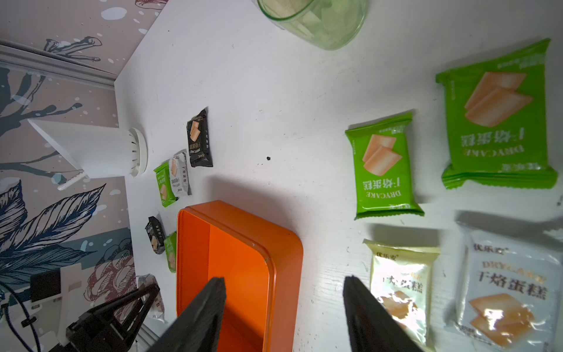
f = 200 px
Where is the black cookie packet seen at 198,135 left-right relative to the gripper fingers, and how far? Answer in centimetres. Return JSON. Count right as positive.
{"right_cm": -14.1}
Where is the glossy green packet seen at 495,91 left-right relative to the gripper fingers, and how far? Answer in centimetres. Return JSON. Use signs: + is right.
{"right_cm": 13.5}
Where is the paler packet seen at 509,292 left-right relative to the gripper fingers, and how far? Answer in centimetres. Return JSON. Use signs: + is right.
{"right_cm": 14.5}
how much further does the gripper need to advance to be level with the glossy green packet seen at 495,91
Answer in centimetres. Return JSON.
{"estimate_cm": 7.3}
